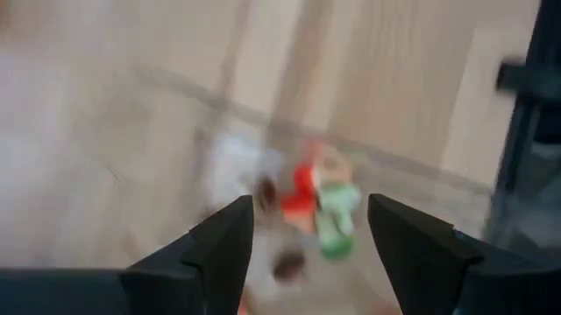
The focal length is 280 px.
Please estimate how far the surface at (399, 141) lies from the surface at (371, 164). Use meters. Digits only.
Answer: 0.029
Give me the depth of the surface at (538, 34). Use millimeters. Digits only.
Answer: 224
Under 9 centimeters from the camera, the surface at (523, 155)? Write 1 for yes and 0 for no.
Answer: 0
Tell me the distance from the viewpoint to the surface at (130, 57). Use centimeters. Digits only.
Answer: 23.6
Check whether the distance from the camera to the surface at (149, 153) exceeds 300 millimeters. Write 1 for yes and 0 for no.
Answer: 0
